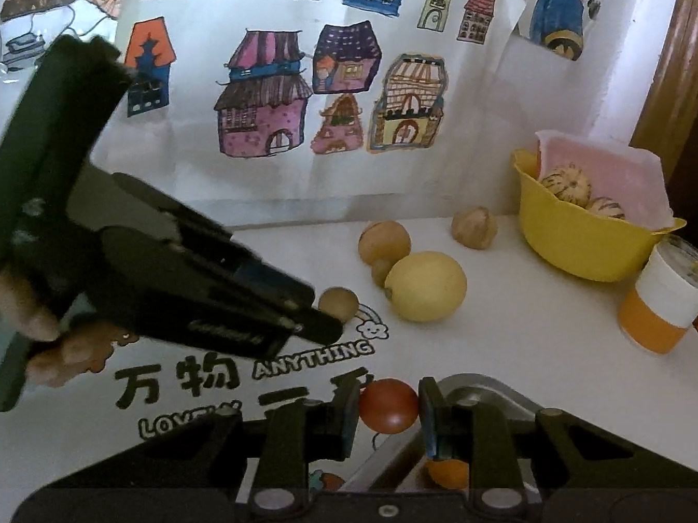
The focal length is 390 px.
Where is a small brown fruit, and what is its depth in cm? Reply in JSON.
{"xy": [382, 239], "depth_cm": 33.4}
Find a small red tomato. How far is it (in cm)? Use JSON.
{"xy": [388, 406], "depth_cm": 13.7}
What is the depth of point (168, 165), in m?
0.272
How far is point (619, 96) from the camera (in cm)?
42.6
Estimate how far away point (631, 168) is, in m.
0.363
